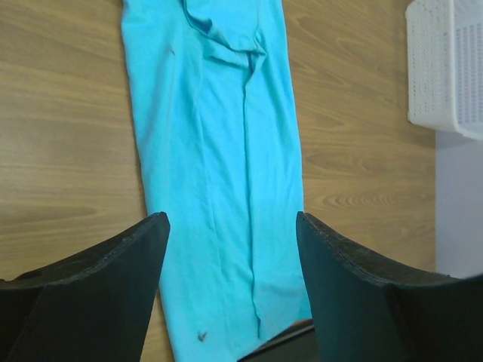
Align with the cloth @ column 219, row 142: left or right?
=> left
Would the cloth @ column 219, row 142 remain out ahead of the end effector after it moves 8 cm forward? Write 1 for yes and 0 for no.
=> 1
